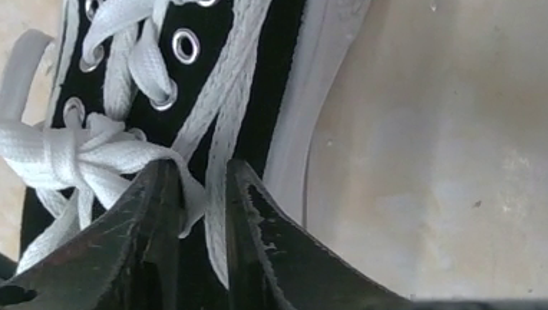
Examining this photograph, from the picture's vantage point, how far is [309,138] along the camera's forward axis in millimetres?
186

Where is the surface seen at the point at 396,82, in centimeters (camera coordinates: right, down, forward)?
(3.4, -2.1, 17.7)

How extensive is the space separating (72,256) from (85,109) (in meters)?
0.078

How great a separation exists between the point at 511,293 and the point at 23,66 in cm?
15.1

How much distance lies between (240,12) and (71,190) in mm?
68

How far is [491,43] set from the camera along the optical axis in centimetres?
16.0

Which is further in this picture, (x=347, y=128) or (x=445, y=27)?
(x=347, y=128)

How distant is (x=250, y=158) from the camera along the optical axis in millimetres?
153

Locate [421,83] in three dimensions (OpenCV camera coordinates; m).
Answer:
(0.040, -0.020, 0.174)

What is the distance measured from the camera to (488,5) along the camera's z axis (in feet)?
0.513

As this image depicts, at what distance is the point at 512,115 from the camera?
0.538 ft

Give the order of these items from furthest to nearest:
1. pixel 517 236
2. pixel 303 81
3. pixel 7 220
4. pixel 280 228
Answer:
1. pixel 7 220
2. pixel 517 236
3. pixel 303 81
4. pixel 280 228

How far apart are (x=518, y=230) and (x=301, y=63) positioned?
0.076 m

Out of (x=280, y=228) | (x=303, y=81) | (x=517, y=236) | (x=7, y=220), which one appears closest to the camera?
(x=280, y=228)

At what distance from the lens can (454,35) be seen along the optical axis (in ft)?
0.537

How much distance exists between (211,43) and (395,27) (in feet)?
0.189

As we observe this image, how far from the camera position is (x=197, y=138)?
146 mm

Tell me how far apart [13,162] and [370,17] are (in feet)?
0.342

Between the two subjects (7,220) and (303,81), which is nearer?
(303,81)

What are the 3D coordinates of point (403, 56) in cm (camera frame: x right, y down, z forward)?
(3.5, -2.7, 17.3)

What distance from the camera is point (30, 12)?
25.4 cm

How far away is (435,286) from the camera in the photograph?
19.5 centimetres
